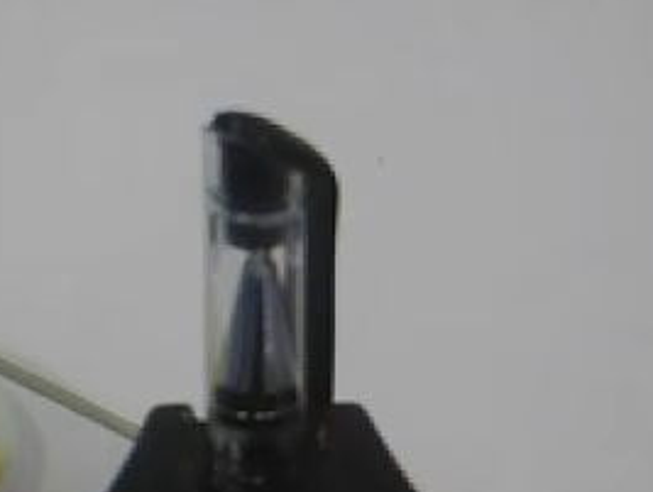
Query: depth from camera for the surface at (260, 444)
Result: 10.7 cm
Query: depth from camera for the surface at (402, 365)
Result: 39.1 cm
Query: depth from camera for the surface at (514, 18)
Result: 56.9 cm
